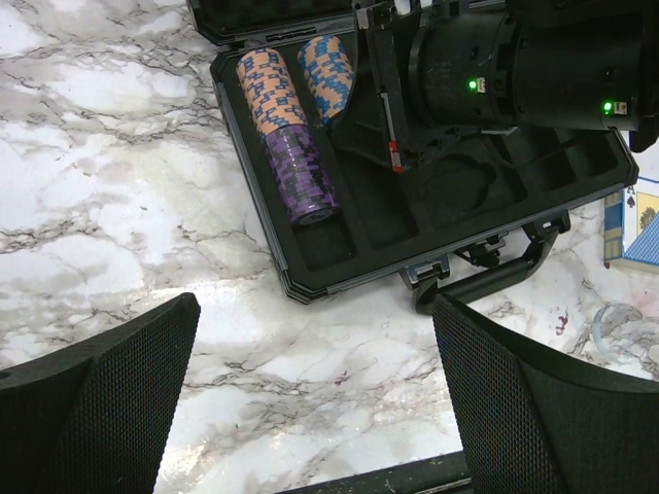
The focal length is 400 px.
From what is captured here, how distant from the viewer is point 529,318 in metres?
0.377

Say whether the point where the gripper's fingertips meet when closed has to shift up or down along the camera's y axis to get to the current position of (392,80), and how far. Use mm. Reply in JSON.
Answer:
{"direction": "up", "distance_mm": 111}

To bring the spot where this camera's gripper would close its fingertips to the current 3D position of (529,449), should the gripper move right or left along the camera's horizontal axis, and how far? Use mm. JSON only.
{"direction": "right", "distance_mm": 45}

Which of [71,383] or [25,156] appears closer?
[71,383]

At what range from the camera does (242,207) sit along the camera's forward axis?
1.146ft

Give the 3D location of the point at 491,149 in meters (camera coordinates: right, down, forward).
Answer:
(0.137, -0.088, 0.348)

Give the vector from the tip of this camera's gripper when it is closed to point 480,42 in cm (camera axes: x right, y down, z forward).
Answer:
(7.6, -11.8, 4.0)

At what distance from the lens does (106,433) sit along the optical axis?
89mm

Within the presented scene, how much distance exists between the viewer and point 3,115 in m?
0.330

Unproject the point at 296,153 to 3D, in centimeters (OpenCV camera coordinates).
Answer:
(-2.6, -7.0, 28.9)

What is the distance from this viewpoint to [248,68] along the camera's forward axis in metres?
0.304

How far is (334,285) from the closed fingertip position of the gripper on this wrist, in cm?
14.1

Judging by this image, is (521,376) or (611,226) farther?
(611,226)

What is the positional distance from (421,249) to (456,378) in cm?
19.0

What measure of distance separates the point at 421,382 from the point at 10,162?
0.387 meters

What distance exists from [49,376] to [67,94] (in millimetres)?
356

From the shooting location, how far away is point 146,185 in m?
0.339

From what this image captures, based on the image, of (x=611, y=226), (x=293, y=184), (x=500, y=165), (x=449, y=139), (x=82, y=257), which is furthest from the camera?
(x=611, y=226)

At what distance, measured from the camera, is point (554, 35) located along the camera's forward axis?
164 millimetres

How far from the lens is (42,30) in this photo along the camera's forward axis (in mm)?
349

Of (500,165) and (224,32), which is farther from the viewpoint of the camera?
(500,165)

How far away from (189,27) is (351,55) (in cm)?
16.0

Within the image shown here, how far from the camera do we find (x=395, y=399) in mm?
341

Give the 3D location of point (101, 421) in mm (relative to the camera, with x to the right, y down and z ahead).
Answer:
(-51, 37, 87)

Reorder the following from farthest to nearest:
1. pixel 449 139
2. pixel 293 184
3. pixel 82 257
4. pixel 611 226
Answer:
pixel 611 226 → pixel 82 257 → pixel 293 184 → pixel 449 139

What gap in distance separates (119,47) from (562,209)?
16.20 inches

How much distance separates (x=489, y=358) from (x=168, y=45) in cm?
39.2
